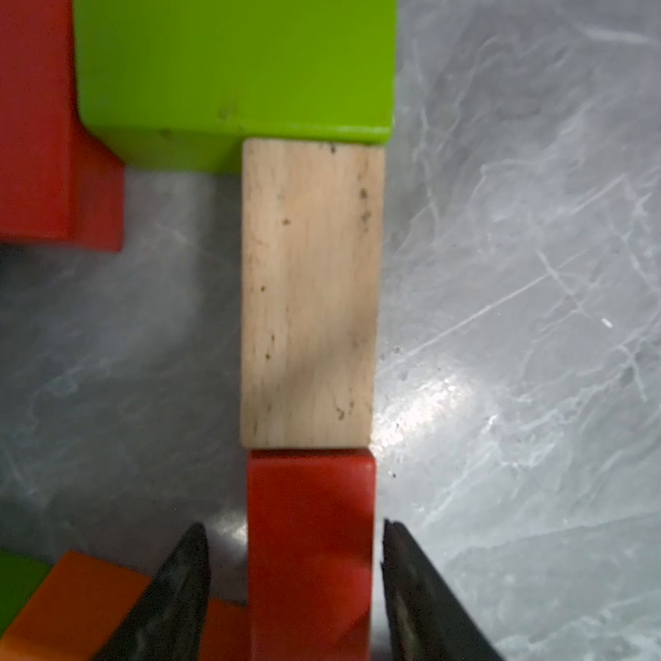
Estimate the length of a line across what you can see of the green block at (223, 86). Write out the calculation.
Actual size ≈ 6.1 cm
Edge pixels: (77, 86), (394, 86)
Size in the image = 394 − 77 = 317 px
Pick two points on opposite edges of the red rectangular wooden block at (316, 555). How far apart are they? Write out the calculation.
Actual size ≈ 2.8 cm
Edge pixels: (248, 555), (372, 555)
Size in the image = 372 − 248 = 124 px
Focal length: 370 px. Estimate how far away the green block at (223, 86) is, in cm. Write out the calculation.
Distance = focal length × actual size / size in the image = 370 × 6.1 / 317 = 7.1 cm
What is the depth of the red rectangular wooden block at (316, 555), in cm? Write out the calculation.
Distance = focal length × actual size / size in the image = 370 × 2.8 / 124 = 8.4 cm
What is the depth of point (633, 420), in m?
0.120
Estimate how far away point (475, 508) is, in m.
0.118
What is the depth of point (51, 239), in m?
0.075
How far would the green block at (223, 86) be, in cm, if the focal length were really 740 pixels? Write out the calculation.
Distance = focal length × actual size / size in the image = 740 × 6.1 / 317 = 14.2 cm
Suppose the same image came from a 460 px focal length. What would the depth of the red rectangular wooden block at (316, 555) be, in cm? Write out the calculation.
Distance = focal length × actual size / size in the image = 460 × 2.8 / 124 = 10.4 cm
